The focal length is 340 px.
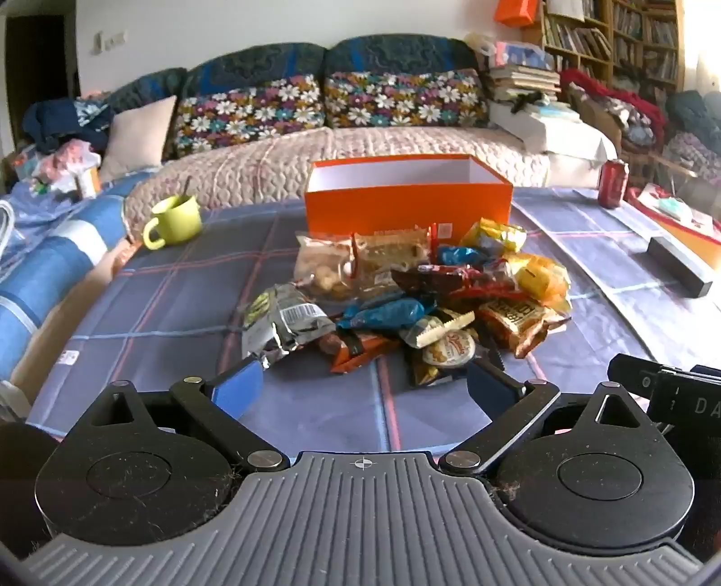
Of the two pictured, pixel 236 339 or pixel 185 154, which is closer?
pixel 236 339

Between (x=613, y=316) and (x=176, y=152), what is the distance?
1678 millimetres

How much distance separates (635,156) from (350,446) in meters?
1.941

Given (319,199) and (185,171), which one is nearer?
(319,199)

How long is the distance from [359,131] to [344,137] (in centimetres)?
12.0

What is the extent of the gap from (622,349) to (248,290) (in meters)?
0.471

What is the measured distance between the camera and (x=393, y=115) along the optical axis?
135.3 cm

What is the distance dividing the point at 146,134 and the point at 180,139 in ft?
0.684

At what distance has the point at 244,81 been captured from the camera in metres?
1.343

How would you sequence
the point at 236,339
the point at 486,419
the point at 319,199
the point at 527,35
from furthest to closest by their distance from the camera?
the point at 527,35, the point at 319,199, the point at 236,339, the point at 486,419

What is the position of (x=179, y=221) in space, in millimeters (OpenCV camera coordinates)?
(-341, -114, 536)

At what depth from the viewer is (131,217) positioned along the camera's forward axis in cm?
93.5

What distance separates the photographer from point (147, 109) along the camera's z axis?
126.0 centimetres

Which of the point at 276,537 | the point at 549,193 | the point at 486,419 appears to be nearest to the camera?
the point at 276,537

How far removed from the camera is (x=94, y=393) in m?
0.274

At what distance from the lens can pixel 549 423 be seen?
81 millimetres

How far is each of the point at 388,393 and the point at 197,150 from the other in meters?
1.430

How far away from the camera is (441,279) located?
30.7cm

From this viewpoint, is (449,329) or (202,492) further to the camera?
(449,329)

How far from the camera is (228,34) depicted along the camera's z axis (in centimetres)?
139.1

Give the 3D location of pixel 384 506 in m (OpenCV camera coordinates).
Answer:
(0.003, 0.038, 0.049)

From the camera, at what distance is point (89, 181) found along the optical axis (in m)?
0.881

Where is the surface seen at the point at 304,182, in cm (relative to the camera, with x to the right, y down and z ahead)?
(-18.8, -30.9, 97.7)
